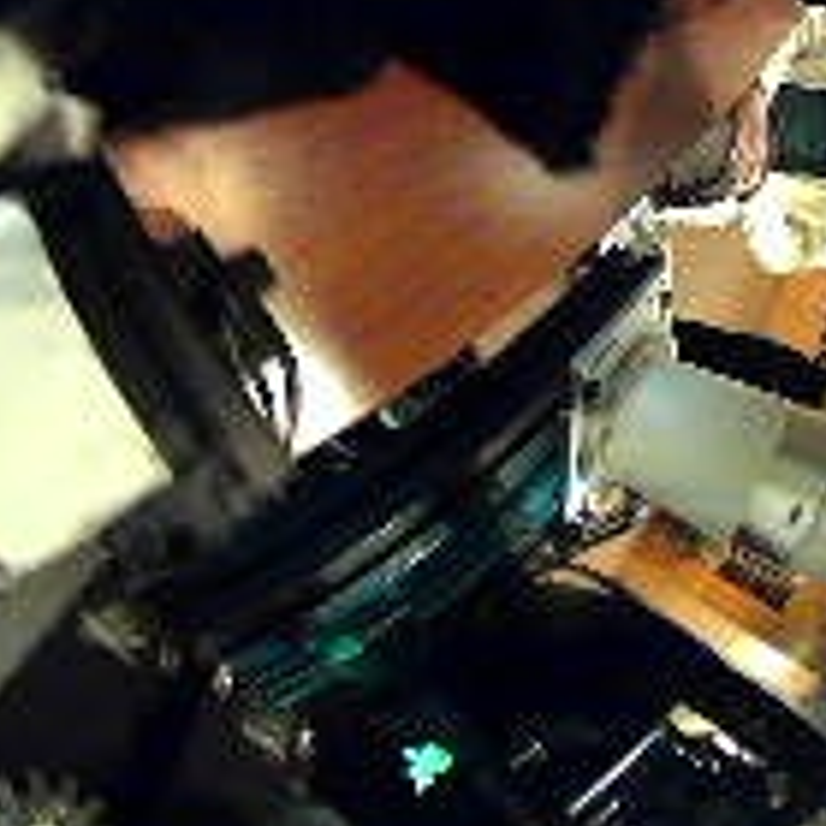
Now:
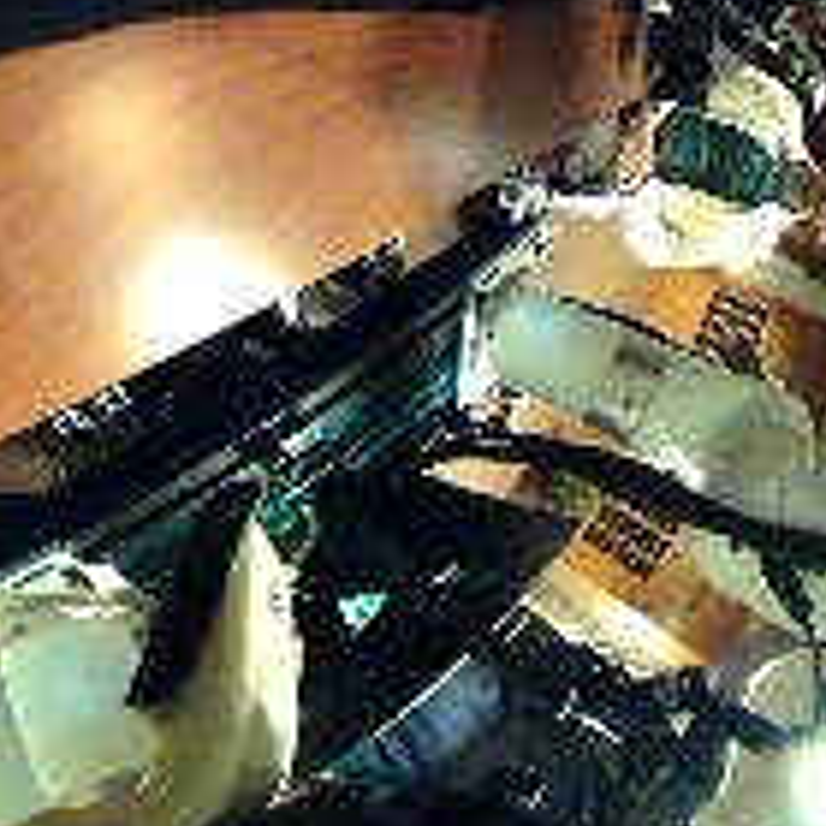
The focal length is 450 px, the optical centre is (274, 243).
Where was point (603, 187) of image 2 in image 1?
[718, 190]
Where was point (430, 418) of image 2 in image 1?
[530, 540]
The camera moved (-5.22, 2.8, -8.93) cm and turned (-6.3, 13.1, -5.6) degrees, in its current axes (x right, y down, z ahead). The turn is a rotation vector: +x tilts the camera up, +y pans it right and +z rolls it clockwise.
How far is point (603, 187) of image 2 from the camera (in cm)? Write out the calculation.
Same point in image 1: (718, 190)
Lens distortion: too large to triangulate
Depth: about 87.5 cm
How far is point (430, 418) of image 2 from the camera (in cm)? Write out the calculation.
Same point in image 1: (530, 540)
Lens distortion: too large to triangulate
Depth: about 40.9 cm
